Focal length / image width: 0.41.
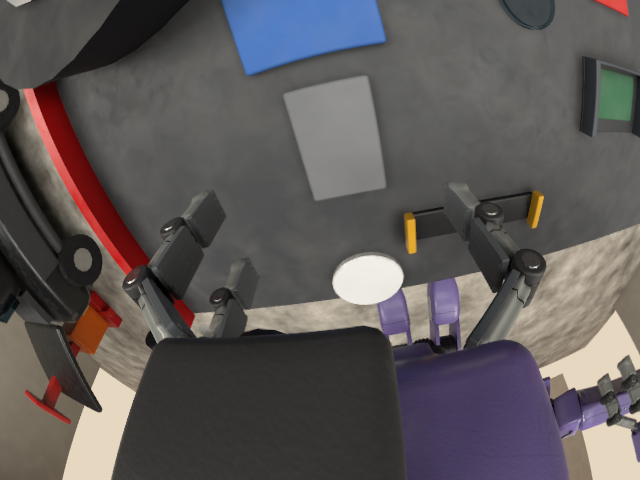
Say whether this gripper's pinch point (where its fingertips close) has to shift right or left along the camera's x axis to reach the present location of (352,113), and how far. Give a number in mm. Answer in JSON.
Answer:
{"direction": "right", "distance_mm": 20}

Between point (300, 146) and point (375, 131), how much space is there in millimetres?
73

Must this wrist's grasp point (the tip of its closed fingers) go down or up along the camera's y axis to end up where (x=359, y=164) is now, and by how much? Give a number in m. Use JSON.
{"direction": "up", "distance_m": 0.062}

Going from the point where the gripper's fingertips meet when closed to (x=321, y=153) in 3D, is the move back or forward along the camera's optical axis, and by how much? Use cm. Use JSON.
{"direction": "forward", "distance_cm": 9.5}

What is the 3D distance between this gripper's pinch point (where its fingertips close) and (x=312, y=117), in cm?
12.4

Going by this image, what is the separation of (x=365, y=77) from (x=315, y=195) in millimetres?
131

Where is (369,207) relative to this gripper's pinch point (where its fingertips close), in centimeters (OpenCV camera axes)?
(4.6, -2.4, 14.0)

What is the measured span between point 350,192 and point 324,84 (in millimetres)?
114

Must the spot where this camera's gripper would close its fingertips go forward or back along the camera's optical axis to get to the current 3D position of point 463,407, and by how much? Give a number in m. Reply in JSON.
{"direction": "back", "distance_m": 0.123}

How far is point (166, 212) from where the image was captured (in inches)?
11.99

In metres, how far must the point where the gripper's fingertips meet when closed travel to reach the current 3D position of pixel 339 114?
0.124

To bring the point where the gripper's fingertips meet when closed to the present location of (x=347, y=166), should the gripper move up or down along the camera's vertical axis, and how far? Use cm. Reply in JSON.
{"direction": "up", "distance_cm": 6.0}

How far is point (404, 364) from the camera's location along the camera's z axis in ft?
0.138

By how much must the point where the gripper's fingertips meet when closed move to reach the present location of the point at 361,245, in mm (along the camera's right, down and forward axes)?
(42, 20, 175)

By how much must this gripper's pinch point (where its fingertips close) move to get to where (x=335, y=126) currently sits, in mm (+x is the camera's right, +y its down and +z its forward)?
(5, -92, 77)

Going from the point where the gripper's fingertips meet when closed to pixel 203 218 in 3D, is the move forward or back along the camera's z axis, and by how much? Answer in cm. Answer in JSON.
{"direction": "back", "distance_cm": 2.4}

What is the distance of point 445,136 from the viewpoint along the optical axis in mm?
236

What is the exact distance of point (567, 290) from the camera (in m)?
1.800

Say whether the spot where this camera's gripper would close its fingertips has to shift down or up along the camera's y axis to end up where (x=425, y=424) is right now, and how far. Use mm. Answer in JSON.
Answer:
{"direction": "down", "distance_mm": 41}

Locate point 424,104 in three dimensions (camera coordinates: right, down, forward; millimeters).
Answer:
(101, -130, 218)
